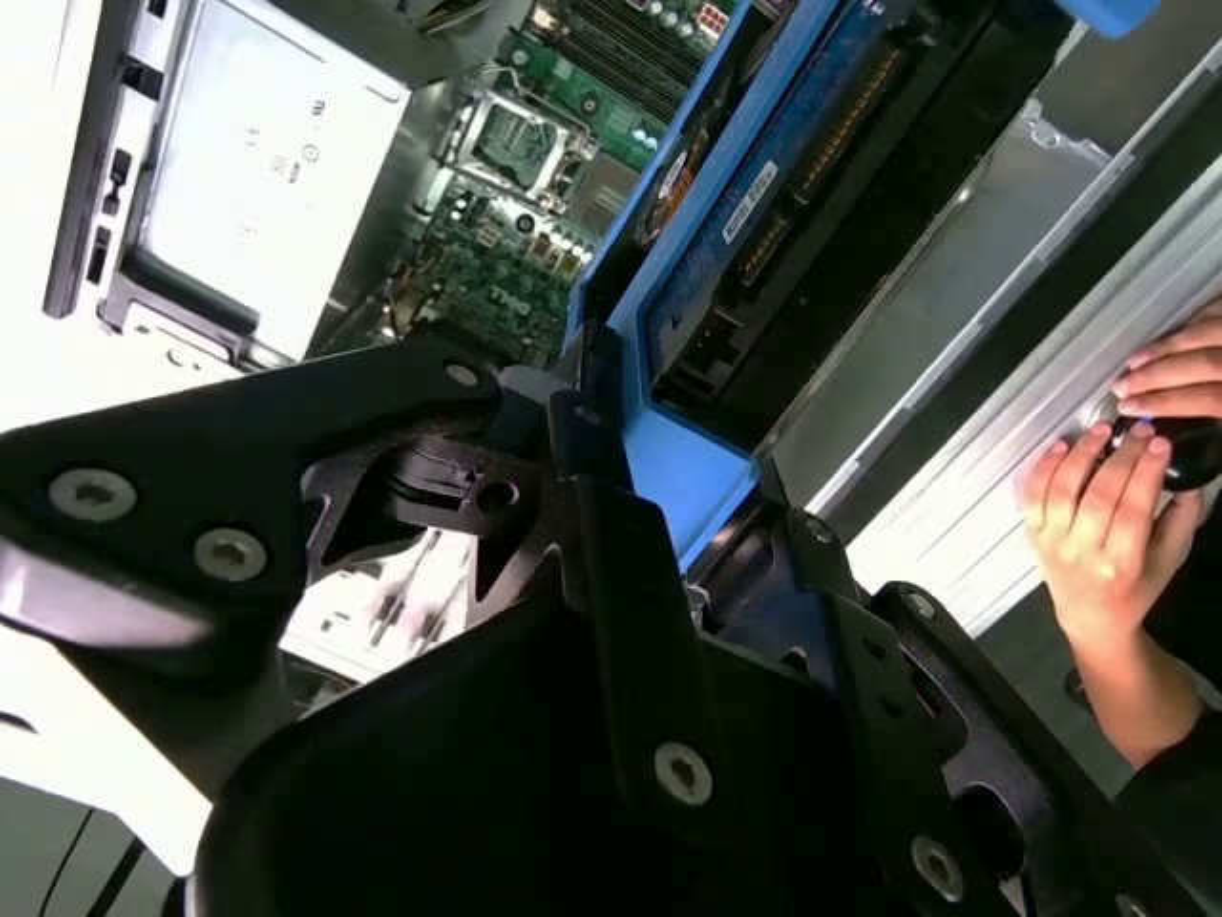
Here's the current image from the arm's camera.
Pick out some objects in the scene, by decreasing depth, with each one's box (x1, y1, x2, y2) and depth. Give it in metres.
green circuit board: [395, 176, 596, 367]; 0.445 m
green circuit board: [502, 32, 666, 172]; 0.413 m

